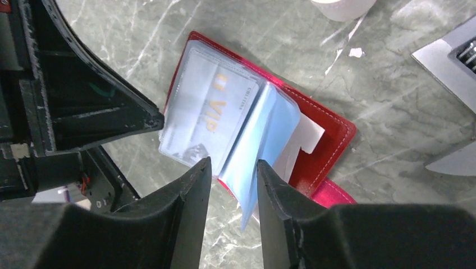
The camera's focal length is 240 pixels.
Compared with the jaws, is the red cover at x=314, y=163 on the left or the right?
right
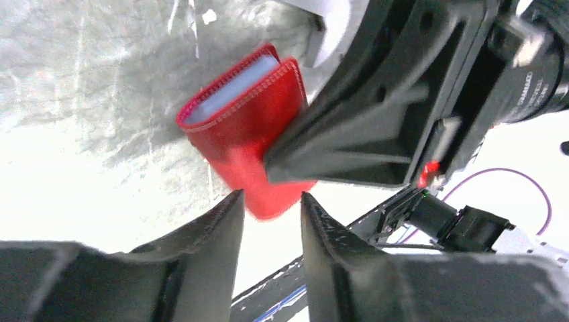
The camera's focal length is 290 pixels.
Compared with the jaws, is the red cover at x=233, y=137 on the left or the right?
left
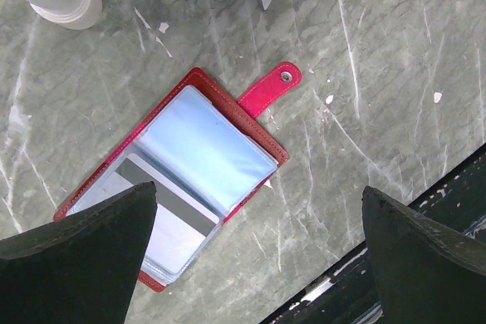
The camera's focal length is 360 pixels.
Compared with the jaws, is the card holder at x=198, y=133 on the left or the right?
left
